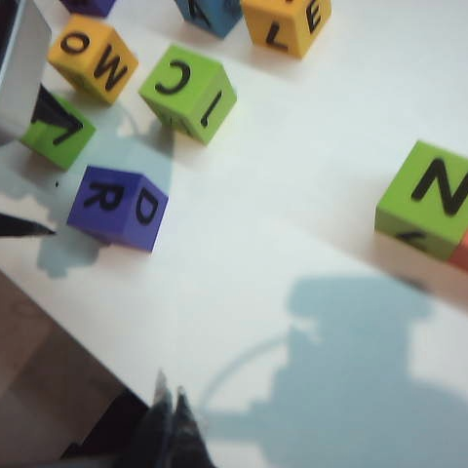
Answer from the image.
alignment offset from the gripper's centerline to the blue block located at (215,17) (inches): 0.1 right, 1.6 up
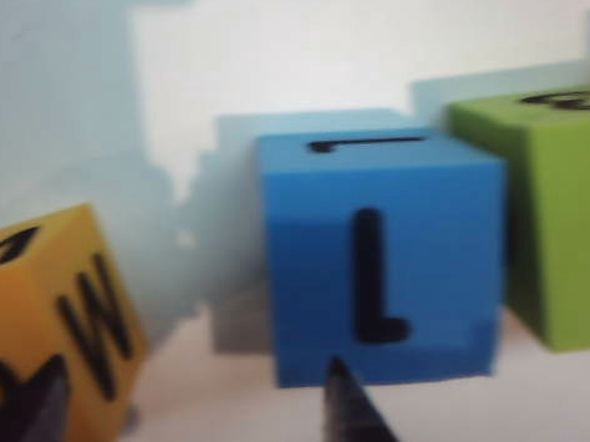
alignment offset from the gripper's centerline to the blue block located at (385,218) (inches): 1.5 right, 0.4 up
